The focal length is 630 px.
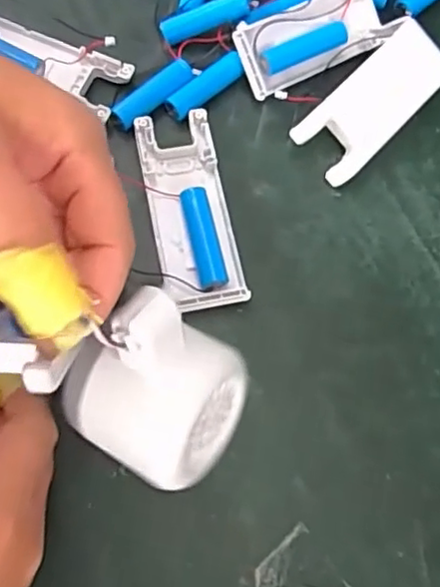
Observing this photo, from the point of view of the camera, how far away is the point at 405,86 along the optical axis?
13.46 inches

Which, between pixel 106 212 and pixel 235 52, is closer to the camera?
pixel 106 212

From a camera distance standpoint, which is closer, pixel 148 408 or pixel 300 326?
pixel 148 408

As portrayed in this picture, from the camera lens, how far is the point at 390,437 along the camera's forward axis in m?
0.309

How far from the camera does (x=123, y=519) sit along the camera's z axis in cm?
29.1

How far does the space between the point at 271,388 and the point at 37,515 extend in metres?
0.118

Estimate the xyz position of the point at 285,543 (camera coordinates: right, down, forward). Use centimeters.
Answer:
(2.8, 10.7, 29.4)

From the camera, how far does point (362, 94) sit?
1.089 ft

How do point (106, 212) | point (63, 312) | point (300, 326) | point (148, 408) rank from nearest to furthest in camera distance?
point (63, 312)
point (106, 212)
point (148, 408)
point (300, 326)

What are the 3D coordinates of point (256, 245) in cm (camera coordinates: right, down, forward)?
(1.9, -2.5, 32.7)

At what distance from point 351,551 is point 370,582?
1.4 cm

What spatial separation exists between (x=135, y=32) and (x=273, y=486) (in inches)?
9.94

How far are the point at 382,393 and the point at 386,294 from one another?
4.8cm

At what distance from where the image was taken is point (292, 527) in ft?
0.971

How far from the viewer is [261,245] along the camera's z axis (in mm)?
327

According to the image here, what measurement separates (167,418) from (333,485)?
0.097 metres

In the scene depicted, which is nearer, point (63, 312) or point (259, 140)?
point (63, 312)

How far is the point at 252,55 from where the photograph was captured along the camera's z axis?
0.329 meters

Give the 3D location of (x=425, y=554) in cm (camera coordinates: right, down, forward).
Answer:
(8.9, 11.1, 29.9)

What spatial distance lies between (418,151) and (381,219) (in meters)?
0.046

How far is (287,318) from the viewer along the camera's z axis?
0.318 meters

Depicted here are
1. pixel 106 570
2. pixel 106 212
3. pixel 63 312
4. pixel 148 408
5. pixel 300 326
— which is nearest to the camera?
pixel 63 312

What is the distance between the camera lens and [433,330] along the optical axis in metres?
0.324
